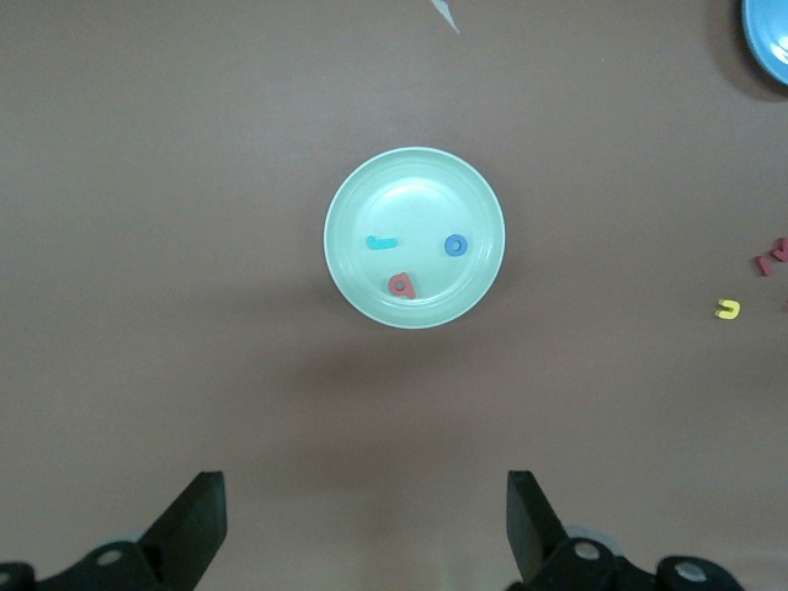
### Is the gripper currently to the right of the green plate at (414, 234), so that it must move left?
no

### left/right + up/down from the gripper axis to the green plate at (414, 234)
3 centimetres right, 10 centimetres up

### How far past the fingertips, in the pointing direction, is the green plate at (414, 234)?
roughly 39 centimetres

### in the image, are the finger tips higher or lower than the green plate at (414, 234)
lower

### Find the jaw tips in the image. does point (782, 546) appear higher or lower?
lower

